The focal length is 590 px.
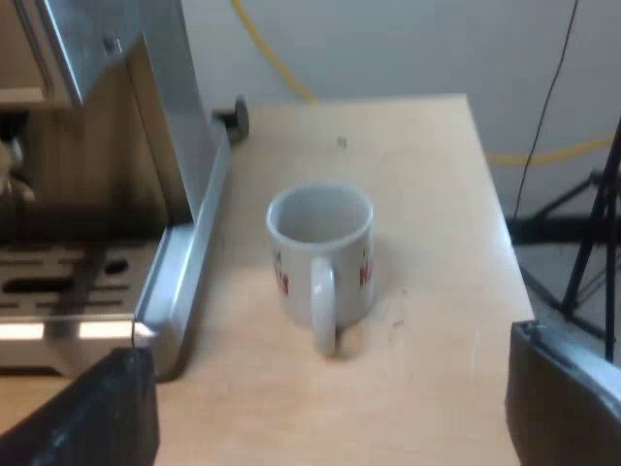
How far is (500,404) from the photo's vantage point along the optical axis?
16.49 inches

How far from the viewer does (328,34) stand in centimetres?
113.0

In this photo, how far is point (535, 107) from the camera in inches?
47.44

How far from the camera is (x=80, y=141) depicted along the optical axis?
1.496ft

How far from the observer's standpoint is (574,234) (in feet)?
5.214

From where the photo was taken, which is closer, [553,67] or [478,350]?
[478,350]

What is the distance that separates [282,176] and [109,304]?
0.266 meters

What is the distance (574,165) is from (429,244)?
889 mm

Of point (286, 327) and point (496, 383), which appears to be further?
point (286, 327)

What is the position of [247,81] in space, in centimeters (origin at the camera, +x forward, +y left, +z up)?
(120.2, 14.4, 32.9)

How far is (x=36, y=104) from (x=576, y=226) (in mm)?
1502

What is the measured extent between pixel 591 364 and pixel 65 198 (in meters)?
0.484

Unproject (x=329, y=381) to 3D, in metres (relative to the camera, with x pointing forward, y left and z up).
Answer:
(0.442, -0.008, -0.102)

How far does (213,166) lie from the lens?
1.894 feet

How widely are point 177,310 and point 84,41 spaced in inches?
7.85

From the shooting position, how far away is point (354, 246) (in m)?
0.424

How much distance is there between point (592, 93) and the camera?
1.178 meters

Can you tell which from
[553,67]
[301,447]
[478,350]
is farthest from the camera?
[553,67]

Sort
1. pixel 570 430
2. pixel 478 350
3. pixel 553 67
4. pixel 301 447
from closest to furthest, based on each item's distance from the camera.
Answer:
pixel 570 430, pixel 301 447, pixel 478 350, pixel 553 67

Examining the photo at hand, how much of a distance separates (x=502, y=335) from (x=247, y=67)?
2.888ft

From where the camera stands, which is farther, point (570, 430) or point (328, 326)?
point (328, 326)

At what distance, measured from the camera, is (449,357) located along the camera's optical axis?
0.452 meters

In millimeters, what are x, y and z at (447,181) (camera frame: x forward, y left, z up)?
(623, -135, 66)
